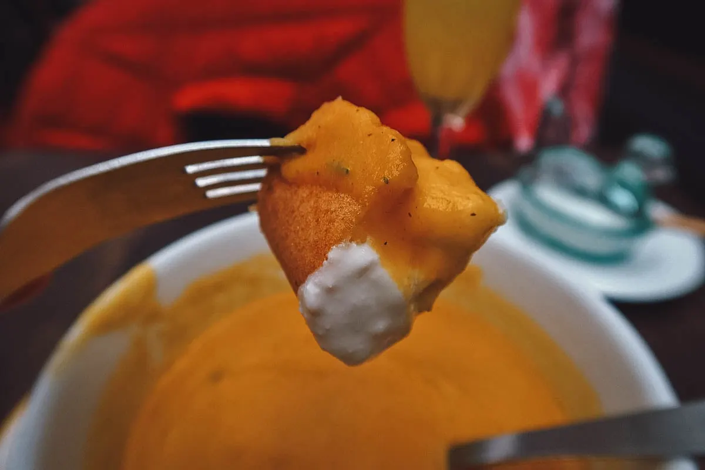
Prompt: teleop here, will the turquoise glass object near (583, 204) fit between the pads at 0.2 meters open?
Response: Yep

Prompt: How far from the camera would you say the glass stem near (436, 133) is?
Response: Roughly 0.404 meters

